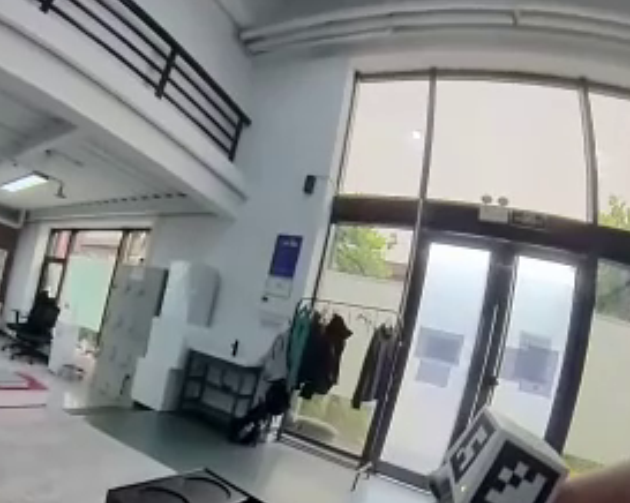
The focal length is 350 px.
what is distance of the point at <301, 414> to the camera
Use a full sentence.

The range from the camera to the point at <301, 414> is 347.5 cm.

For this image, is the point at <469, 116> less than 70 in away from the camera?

Nope.

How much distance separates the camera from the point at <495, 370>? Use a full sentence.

The point at <495, 370> sits 303.1 cm from the camera.

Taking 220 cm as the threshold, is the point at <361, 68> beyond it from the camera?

Yep.

